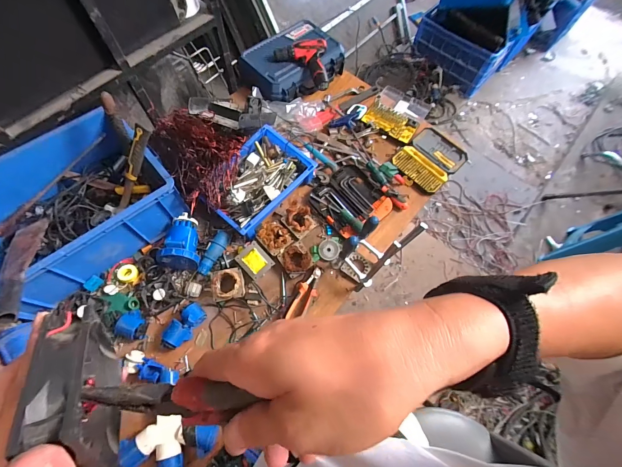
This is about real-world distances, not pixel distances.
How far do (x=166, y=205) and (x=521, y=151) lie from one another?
238.5 cm

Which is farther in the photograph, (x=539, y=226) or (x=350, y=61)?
(x=350, y=61)

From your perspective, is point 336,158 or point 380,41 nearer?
point 336,158

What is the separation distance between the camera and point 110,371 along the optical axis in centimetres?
22.1

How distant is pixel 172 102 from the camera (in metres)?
1.33

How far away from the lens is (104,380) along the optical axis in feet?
0.71

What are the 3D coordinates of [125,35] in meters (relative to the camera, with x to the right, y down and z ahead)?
(-0.538, -0.574, 0.867)

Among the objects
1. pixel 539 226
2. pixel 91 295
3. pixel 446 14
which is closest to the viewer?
pixel 91 295

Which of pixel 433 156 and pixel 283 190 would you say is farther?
pixel 433 156

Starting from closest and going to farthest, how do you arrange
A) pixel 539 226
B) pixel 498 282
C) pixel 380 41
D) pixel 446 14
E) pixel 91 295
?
1. pixel 498 282
2. pixel 91 295
3. pixel 539 226
4. pixel 446 14
5. pixel 380 41

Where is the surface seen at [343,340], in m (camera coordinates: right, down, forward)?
(0.014, 0.047, 0.131)

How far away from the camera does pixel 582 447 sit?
0.22 m

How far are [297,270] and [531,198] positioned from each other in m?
1.82

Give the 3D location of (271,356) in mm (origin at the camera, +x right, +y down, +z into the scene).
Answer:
(-18, 55, 134)

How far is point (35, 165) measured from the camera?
83.3 cm

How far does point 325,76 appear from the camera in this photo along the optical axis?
39.98 inches

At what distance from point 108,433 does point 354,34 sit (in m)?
2.48

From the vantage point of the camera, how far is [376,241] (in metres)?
0.91

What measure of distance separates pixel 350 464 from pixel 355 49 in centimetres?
243.0

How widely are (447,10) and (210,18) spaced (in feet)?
6.15

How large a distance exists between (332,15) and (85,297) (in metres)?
2.12

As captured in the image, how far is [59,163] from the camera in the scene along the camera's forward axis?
2.819 ft

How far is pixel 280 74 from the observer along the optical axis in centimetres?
103.4
